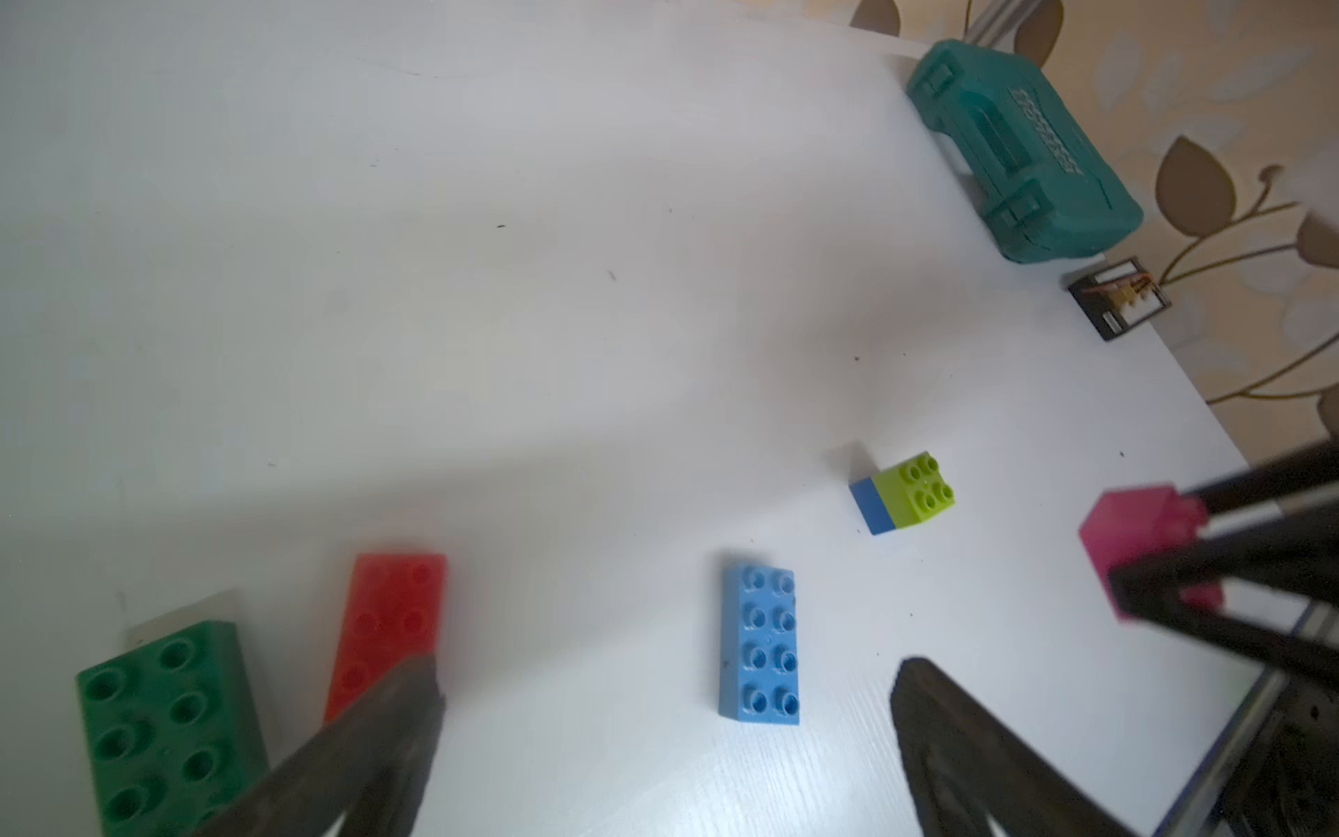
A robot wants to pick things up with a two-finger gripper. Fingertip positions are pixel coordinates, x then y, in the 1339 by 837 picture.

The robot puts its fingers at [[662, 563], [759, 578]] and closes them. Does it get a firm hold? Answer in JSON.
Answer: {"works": false, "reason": "finger_hits_object"}

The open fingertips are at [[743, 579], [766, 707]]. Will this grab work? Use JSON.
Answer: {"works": false, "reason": "too_narrow"}

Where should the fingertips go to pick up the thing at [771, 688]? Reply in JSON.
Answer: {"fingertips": [[704, 635], [801, 646]]}

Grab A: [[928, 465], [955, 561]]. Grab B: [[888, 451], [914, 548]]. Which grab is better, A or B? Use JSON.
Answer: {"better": "B", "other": "misses"}

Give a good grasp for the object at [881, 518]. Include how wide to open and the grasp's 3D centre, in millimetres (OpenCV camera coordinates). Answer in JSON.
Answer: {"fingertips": [[840, 461], [939, 523]], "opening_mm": 75, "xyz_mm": [138, 44, 287]}

